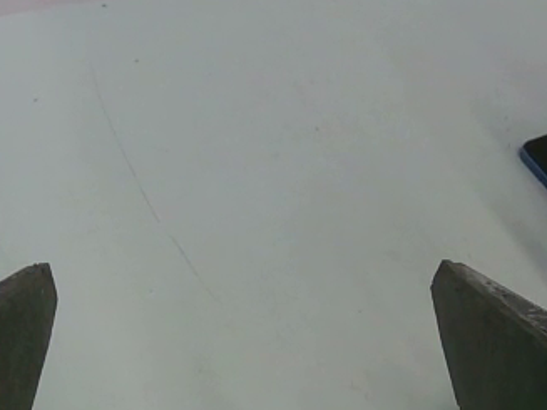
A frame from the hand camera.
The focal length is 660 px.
Euclidean the spot at pixel (x=77, y=148)–the spot at pixel (x=258, y=335) (cm)	20.9
the spot at pixel (x=475, y=153) camera depth (cm)	54.7
the spot at pixel (x=258, y=335)/the spot at pixel (x=104, y=22) closer to camera	spot at pixel (x=258, y=335)
the spot at pixel (x=138, y=41) depth (from camera) (cm)	59.1
deeper object, the spot at pixel (x=77, y=148) vs the spot at pixel (x=444, y=379)	spot at pixel (x=77, y=148)
camera depth of the spot at pixel (x=10, y=352) (cm)	12.0
real distance the spot at pixel (x=475, y=153) to the spot at pixel (x=444, y=379) (cm)	20.9
